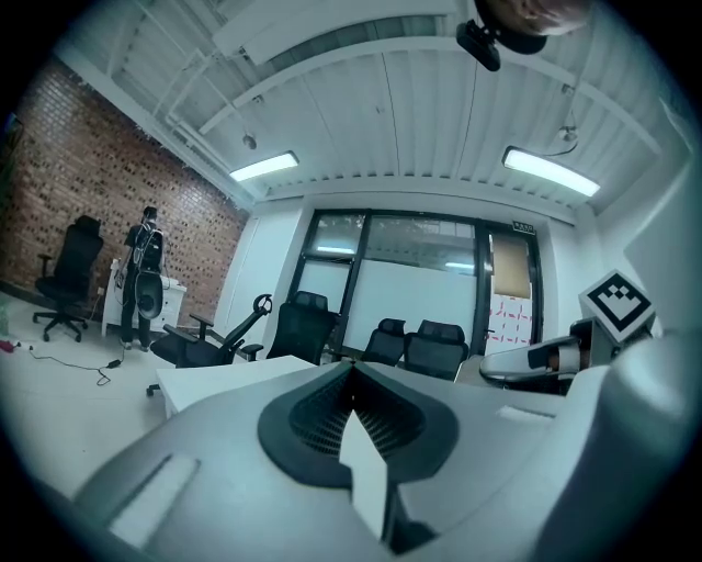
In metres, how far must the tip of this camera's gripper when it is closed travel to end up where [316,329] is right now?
1.274

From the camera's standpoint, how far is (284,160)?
1.513 metres

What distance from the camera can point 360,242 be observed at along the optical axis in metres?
2.253

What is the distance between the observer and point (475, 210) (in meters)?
1.755

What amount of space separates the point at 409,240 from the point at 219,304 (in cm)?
328.0

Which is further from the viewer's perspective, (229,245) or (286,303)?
(229,245)

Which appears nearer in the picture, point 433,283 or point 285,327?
point 285,327

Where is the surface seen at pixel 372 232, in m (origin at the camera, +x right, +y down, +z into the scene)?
(0.323, -0.677, 2.309)

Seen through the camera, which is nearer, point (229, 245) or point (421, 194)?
point (421, 194)

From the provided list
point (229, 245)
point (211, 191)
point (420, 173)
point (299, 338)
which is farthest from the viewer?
point (229, 245)

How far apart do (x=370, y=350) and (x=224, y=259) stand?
9.279 feet

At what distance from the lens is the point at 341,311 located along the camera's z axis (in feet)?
6.722

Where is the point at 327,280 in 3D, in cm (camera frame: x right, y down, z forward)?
(-31.4, 1.7, 228.2)

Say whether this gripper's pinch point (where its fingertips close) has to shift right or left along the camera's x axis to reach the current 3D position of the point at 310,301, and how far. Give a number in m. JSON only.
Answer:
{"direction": "left", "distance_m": 0.344}

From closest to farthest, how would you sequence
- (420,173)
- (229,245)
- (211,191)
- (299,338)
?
(299,338) → (420,173) → (211,191) → (229,245)

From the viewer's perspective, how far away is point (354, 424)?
0.350 meters

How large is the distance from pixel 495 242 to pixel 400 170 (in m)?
1.545

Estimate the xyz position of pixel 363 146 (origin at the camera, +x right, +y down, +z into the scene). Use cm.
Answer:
(15.9, -154.4, 161.4)

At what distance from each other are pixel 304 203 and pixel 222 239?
5.238 ft

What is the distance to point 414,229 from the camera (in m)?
2.136

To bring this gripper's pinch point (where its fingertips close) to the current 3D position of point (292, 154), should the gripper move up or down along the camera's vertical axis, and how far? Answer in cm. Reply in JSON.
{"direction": "up", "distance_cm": 136.3}

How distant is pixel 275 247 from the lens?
238.6cm

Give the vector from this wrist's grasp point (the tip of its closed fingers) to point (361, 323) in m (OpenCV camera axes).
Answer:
(0.135, 0.496, 1.902)

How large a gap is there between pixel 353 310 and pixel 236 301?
191.4 cm

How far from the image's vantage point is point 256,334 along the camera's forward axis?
207.2 centimetres

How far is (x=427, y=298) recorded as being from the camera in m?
1.861

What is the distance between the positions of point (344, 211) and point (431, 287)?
1708 millimetres
